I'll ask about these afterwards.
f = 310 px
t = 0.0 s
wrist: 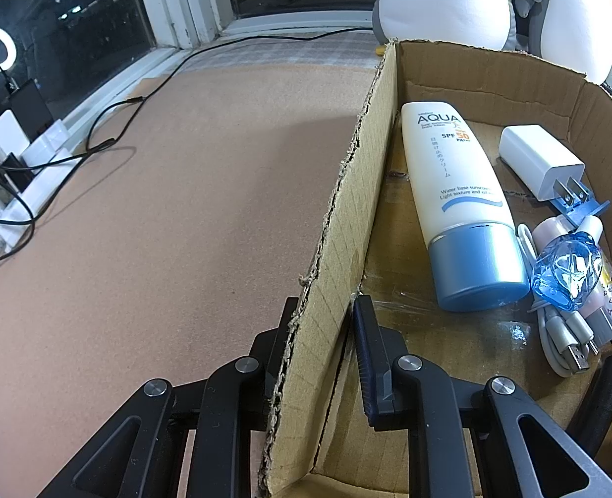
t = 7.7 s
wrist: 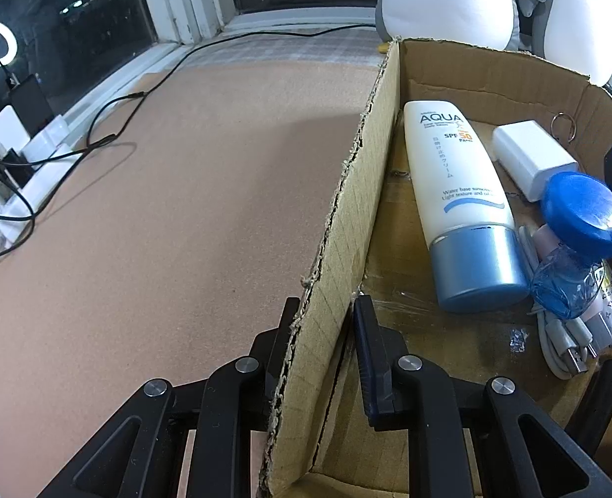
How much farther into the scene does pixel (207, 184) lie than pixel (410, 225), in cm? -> 4.8
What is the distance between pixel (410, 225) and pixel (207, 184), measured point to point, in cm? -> 13.7
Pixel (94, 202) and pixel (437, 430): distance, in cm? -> 28.0
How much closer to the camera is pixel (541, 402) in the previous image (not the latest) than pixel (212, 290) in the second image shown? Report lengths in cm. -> 6.7
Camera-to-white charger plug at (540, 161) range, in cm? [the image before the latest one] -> 12.3
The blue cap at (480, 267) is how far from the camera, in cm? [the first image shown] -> 10.5
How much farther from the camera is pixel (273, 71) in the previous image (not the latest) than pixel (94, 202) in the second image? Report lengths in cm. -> 8.5
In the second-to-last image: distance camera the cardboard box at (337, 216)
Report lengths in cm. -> 9.2
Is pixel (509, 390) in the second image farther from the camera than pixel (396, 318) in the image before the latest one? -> No
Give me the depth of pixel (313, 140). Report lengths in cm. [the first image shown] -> 21.4
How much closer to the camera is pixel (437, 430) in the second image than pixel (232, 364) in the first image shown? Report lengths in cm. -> 2.6
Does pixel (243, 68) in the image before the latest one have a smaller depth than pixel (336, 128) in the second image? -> No
